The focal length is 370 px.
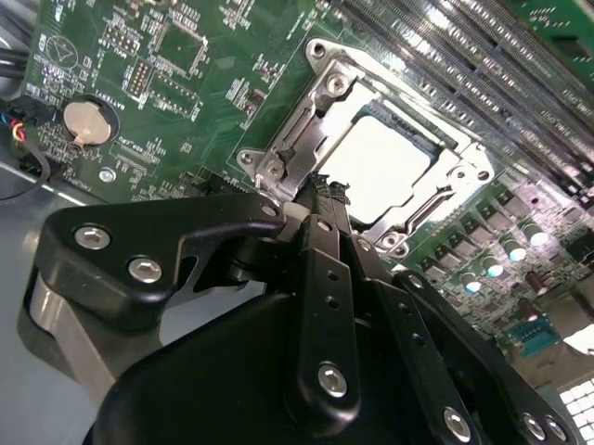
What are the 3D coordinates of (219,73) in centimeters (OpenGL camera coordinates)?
(-3.1, 6.0, -14.9)

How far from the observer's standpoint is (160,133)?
16.5 centimetres

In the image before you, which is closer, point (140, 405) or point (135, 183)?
point (140, 405)

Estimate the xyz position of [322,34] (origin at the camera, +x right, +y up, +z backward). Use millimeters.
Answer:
(10, 71, -139)

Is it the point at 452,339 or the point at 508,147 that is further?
the point at 508,147

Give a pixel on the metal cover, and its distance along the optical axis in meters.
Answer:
[320,103], 0.149 meters

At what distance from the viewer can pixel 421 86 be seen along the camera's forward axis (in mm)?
146

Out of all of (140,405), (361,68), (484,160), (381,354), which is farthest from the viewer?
(484,160)

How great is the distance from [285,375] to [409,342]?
3.1cm

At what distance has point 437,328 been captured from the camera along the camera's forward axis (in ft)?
0.340

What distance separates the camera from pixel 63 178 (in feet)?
0.593

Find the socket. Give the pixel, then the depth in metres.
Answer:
(279, 153), 0.162 metres

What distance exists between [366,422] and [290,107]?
0.124 m

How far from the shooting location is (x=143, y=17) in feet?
0.453

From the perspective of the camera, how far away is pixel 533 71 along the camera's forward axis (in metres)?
0.141

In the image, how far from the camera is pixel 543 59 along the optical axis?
0.452 feet

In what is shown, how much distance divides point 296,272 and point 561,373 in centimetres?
20.1

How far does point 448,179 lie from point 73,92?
6.62 inches

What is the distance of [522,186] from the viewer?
0.172 meters
